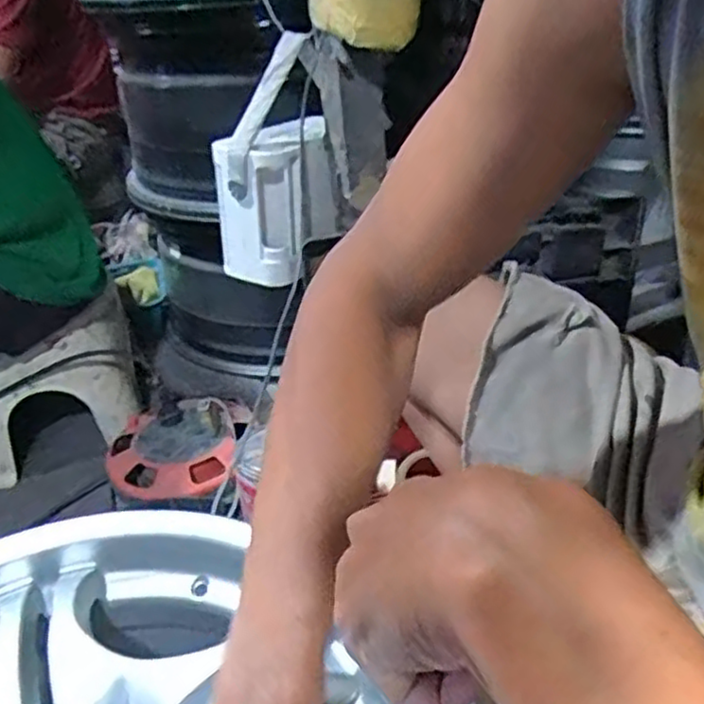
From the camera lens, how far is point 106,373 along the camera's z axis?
3.118 feet

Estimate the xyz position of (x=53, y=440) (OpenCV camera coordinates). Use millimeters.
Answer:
(-429, 127, 1011)

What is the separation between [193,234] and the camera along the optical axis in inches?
43.02

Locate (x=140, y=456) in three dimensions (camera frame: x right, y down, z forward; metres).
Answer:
(-0.264, 0.130, 0.877)

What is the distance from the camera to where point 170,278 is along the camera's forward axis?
3.939ft

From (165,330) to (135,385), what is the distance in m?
0.281

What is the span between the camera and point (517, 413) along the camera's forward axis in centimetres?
52.7

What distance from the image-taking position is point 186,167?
1.004 metres

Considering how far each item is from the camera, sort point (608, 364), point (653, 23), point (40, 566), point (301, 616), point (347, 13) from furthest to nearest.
point (347, 13) > point (40, 566) > point (608, 364) > point (301, 616) > point (653, 23)

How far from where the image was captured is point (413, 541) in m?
0.209

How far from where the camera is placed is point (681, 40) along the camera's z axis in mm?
231

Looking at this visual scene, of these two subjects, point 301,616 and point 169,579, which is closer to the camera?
point 301,616

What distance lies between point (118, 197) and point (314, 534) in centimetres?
145.9

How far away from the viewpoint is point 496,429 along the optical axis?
53.5 cm

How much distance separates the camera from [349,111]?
0.732 meters

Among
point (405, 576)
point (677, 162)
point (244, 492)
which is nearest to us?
point (405, 576)

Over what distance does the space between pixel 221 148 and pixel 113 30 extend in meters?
0.295

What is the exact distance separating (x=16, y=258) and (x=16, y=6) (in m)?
0.763

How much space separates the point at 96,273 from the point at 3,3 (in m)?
0.671

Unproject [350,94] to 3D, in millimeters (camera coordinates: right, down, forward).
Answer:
(-1, -265, 723)

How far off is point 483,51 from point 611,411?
0.285 meters

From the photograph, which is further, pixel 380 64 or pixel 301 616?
pixel 380 64
